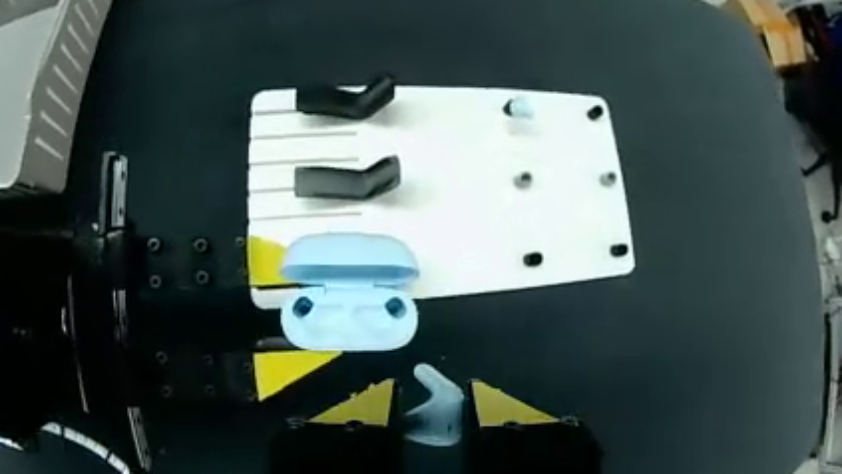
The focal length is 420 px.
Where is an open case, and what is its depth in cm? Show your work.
Location: (347, 291)
Edges: (295, 291), (403, 291)
Span in pixels = 403 - 295 = 108 px
True span: about 3.9 cm
Depth = focal length * true span / span in pixels = 420 * 3.9 / 108 = 15.2 cm
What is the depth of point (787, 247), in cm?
39.4
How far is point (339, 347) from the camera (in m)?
0.143
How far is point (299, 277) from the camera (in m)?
0.143
